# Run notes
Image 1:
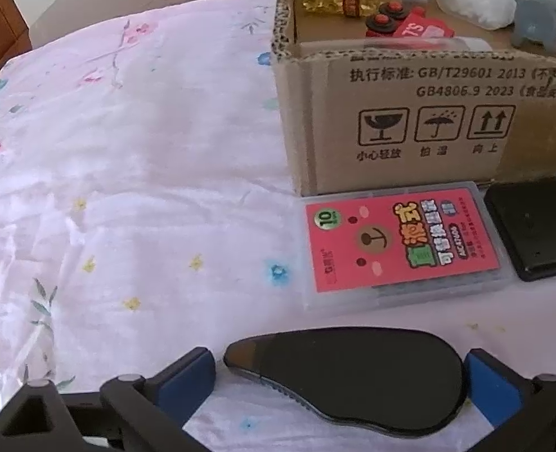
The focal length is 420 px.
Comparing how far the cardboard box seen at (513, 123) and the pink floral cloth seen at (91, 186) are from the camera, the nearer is the cardboard box.
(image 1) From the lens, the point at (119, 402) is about 8.3 cm away.
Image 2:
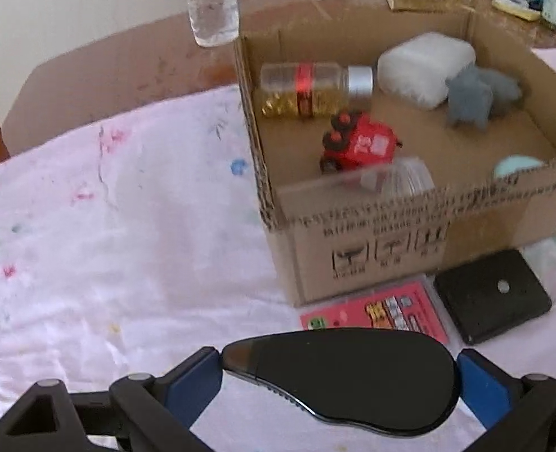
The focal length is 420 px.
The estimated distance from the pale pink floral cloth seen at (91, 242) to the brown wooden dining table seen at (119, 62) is 33.8 cm.
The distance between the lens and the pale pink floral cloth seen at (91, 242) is 31.0 cm.
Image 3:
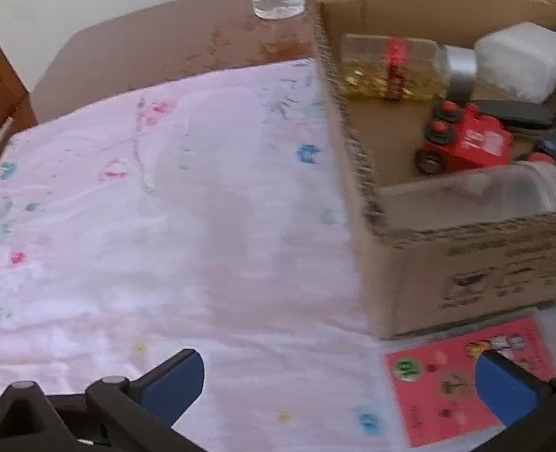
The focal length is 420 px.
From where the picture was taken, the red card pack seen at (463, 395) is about 15.6 cm away.
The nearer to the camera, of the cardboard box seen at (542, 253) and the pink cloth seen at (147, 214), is the cardboard box.
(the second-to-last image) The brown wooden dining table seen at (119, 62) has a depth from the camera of 53.2 cm.
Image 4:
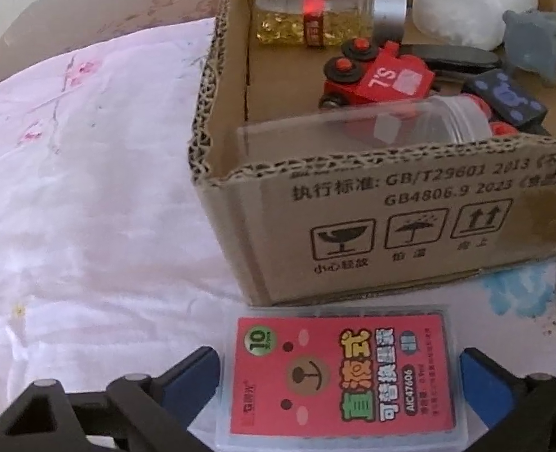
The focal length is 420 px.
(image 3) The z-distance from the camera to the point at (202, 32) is 45.3 cm.
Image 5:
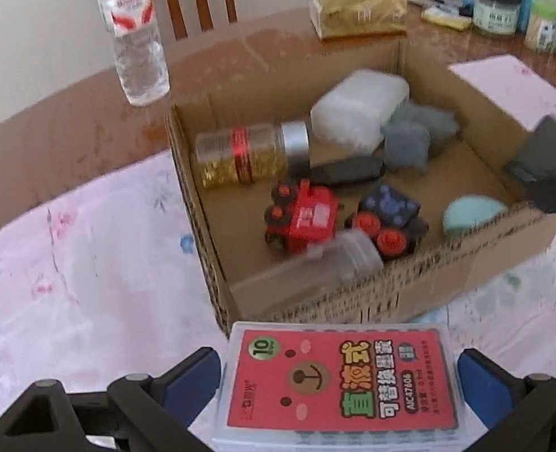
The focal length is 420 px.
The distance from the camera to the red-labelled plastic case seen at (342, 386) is 13.5 cm.
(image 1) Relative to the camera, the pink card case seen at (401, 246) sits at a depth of 16.7 cm.
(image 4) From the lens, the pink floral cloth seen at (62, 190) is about 22.1 cm away.
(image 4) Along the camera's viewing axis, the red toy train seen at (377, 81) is 17.7 cm out.
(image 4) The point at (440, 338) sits 14.3 cm from the camera.
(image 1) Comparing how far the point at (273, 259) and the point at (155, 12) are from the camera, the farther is the point at (155, 12).
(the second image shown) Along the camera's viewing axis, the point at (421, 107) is 35.0 cm out.
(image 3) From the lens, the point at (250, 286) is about 21.6 cm away.
